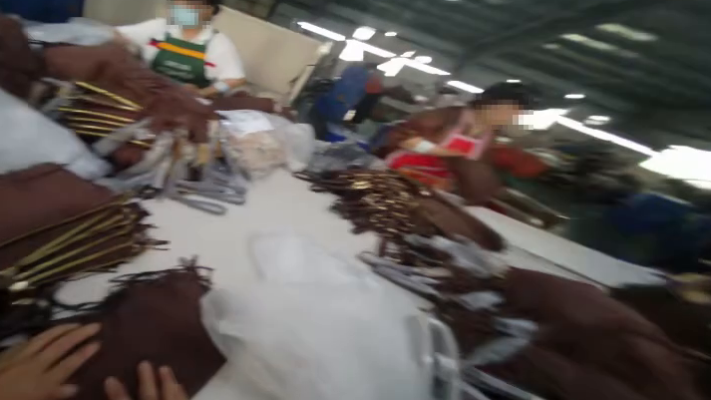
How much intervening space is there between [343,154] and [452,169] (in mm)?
719

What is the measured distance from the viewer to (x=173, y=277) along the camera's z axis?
50.6 cm

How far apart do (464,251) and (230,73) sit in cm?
147.2

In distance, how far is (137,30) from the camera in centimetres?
117.3

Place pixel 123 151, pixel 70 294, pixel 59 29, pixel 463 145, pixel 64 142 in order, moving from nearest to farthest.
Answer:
1. pixel 70 294
2. pixel 64 142
3. pixel 123 151
4. pixel 59 29
5. pixel 463 145

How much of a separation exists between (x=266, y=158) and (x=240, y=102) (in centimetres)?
47.0

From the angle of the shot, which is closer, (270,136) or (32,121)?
(32,121)

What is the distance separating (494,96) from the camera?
5.999 feet

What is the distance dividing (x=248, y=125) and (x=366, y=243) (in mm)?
588

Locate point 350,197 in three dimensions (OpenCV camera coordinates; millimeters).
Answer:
(-22, -12, 1156)

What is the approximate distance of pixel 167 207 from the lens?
0.646 meters

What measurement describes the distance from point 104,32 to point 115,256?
1.433 meters

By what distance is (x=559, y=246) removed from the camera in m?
1.884

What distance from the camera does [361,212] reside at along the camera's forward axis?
44.06 inches

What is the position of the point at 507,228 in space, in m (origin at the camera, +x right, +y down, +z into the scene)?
(0.606, 0.151, 1.728)

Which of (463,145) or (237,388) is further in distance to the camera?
(463,145)

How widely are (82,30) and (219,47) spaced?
0.638 meters

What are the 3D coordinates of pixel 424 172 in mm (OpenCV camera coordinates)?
(327, -197, 1862)

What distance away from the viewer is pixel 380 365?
19.64 inches

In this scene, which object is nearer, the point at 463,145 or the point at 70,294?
the point at 70,294

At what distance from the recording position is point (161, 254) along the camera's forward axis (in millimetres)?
525

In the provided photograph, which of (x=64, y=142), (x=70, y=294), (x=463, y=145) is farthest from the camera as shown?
(x=463, y=145)

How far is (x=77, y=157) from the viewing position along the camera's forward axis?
0.494 m
